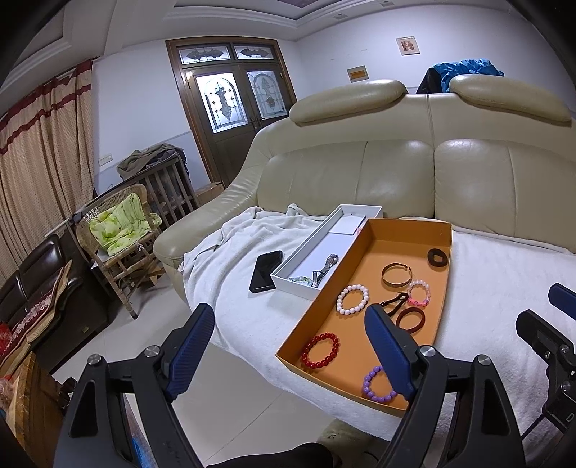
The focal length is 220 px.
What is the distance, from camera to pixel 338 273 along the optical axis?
0.40 m

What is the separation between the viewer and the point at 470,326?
238 mm

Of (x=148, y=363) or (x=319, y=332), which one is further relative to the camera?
(x=319, y=332)

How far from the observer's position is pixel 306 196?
76.9cm

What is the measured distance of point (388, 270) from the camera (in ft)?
1.32

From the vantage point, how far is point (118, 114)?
1617mm

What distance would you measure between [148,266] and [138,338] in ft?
1.97

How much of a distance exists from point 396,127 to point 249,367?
1045 millimetres

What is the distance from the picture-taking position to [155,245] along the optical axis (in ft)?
2.75

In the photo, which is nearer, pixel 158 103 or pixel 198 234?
pixel 198 234

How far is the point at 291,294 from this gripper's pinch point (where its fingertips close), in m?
0.33

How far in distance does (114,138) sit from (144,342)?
2.19 m

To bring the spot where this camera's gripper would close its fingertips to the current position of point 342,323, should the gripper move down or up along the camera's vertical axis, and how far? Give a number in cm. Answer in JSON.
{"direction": "down", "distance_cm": 9.5}

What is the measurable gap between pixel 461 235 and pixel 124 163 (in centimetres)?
243.3

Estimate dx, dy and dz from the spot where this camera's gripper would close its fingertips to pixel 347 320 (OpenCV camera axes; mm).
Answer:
(102, 90, 224)

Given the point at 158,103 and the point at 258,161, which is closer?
the point at 258,161

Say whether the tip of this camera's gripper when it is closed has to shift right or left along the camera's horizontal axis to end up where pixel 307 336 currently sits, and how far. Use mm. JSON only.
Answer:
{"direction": "right", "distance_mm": 32}

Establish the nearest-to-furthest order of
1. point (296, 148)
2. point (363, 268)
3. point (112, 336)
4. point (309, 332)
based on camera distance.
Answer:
point (309, 332) → point (363, 268) → point (296, 148) → point (112, 336)

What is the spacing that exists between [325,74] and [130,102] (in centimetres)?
357.6

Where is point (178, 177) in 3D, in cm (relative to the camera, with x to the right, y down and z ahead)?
(-101.3, -64.3, 179.5)

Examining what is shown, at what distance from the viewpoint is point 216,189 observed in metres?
2.51

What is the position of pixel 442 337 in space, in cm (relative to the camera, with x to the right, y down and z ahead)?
(23.4, 13.6, 25.3)

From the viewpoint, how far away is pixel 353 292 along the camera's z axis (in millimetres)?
401

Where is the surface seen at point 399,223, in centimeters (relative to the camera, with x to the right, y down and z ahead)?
(24.4, -5.2, 43.8)

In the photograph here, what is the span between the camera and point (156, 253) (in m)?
0.83

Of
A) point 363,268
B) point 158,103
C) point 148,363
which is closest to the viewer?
point 148,363

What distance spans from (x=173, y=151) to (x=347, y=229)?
5.930 feet
